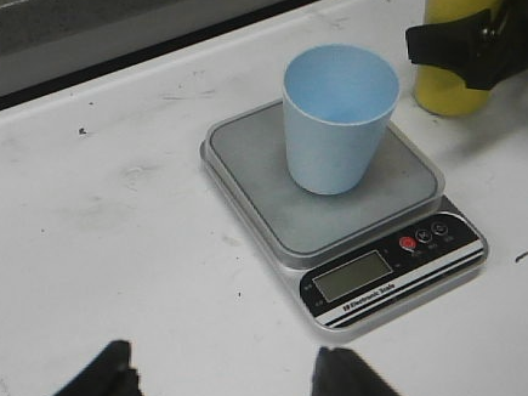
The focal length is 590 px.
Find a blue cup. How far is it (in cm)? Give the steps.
Pixel: (340, 88)
Opposite edges: (341, 44), (341, 192)
Apparent size = 192 − 44 = 148 px
Actual size ≈ 10.0 cm
Depth = focal length × actual size ÷ apparent size = 590 × 10.0 ÷ 148 = 39.9 cm
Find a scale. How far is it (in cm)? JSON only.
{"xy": [362, 254], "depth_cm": 42.4}
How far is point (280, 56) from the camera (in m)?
0.587
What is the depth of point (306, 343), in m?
0.409
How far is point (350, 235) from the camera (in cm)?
41.9
